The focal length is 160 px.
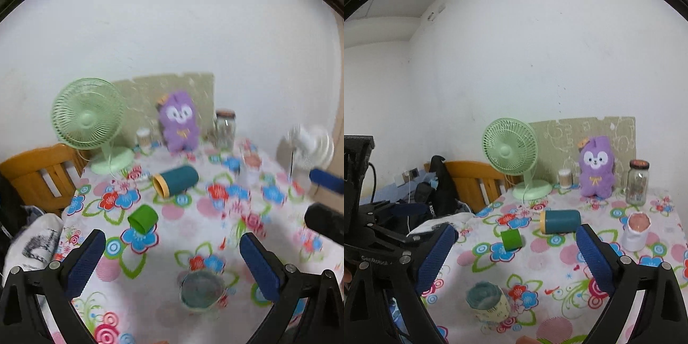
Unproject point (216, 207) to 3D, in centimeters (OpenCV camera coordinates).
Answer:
(10.5, 8.1, 36.9)

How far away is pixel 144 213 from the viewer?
0.313 metres

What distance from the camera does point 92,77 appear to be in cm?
47.0

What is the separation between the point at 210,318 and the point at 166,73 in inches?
27.34

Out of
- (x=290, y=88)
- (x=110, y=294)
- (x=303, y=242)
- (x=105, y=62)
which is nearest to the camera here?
(x=110, y=294)

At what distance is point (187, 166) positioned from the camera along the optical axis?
0.425 meters

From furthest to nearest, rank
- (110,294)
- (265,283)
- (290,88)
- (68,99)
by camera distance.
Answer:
(290,88)
(68,99)
(110,294)
(265,283)

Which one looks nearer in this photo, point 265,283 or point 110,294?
point 265,283

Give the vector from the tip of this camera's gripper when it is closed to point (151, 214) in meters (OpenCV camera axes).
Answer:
(-0.041, 0.041, 0.191)

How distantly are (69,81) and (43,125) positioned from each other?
8.71 inches

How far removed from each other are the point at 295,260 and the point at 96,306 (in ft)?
1.300

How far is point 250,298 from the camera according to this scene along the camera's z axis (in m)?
0.188

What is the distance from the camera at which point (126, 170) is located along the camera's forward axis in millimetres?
524

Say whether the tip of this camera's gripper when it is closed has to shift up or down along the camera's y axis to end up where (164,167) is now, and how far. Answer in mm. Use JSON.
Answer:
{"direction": "up", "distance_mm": 59}

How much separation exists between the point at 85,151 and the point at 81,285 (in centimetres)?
63.5

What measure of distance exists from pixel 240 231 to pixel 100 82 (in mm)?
484

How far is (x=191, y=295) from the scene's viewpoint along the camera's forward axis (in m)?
0.163

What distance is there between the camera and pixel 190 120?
1.829 ft

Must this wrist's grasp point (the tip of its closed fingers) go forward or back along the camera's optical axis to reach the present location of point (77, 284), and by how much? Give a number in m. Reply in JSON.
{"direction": "back", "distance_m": 0.068}

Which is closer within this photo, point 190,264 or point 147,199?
point 190,264

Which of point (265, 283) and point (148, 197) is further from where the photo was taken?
point (148, 197)

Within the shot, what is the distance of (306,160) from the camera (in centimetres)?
60.8

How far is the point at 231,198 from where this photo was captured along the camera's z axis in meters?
0.387

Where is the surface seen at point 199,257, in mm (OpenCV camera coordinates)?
(52, 159, 270)

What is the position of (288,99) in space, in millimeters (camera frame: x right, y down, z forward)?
(612, -400, 634)

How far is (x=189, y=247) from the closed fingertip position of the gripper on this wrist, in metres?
0.195

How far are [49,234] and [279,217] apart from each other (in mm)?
722
